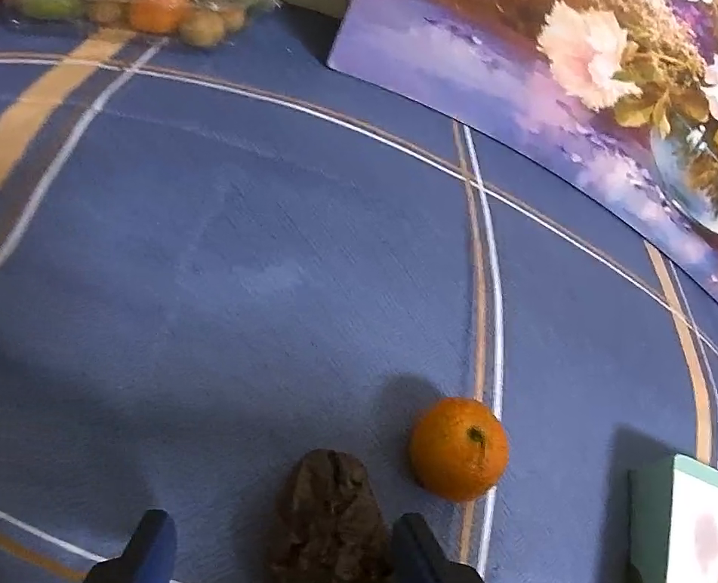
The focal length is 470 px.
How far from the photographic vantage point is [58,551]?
0.095 meters

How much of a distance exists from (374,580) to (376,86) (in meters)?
0.279

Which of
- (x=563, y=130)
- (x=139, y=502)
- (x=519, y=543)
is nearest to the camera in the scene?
(x=139, y=502)

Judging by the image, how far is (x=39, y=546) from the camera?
0.093 m

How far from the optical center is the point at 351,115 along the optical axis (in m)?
0.251

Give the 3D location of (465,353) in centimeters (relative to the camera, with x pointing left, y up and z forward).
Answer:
(-4.5, -2.5, 19.1)

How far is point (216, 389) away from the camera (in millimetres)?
141

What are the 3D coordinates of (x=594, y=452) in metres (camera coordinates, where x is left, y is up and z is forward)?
(-0.120, -0.071, 0.198)

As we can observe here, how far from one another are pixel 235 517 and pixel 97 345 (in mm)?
71

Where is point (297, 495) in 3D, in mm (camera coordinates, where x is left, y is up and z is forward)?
(16, -57, 120)

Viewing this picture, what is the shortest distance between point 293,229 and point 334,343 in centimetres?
5.2

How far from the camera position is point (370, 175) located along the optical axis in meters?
0.226

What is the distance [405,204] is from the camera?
0.224 m

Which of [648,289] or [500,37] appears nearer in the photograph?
[500,37]

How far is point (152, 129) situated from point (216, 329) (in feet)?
0.353

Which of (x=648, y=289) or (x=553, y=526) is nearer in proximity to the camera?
(x=553, y=526)

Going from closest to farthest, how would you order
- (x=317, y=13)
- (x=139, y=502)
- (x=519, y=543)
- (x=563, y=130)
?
(x=139, y=502) < (x=519, y=543) < (x=563, y=130) < (x=317, y=13)

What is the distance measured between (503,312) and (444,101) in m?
0.159

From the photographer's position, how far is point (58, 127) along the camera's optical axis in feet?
0.564

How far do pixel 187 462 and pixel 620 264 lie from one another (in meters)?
0.308

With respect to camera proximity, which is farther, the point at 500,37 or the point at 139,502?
the point at 500,37

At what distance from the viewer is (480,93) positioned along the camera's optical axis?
28.7 cm

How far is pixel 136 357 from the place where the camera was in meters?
0.135
